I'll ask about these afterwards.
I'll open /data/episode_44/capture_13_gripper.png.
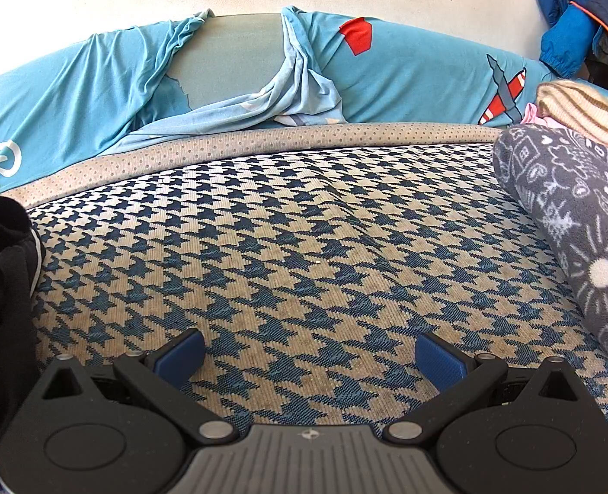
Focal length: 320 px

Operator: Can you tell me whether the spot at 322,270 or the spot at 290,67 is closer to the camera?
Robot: the spot at 322,270
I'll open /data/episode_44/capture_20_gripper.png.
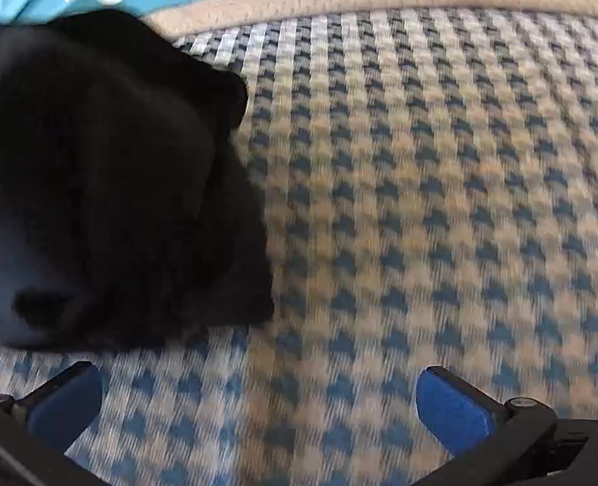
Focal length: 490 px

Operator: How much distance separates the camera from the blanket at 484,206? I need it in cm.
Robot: ~25.2 centimeters
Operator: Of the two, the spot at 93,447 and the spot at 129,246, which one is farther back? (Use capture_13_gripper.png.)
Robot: the spot at 129,246
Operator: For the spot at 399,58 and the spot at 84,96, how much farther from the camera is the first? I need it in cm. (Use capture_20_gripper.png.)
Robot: ~18.4 centimeters
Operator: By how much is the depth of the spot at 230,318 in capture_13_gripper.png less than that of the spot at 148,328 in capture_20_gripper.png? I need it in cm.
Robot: 4.6 centimeters
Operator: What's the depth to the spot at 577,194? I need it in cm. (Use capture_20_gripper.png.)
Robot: ~24.4 centimeters
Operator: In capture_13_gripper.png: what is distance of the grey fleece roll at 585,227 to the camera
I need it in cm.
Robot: ~14.0 centimeters
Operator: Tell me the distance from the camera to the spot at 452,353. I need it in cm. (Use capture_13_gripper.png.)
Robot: ~10.1 centimeters
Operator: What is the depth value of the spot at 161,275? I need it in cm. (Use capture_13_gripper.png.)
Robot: ~18.6 centimeters
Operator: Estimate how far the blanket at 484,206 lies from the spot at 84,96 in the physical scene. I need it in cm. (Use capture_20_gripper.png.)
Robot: ~20.4 centimeters
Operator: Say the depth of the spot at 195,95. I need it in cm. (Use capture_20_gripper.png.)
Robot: ~21.0 centimeters
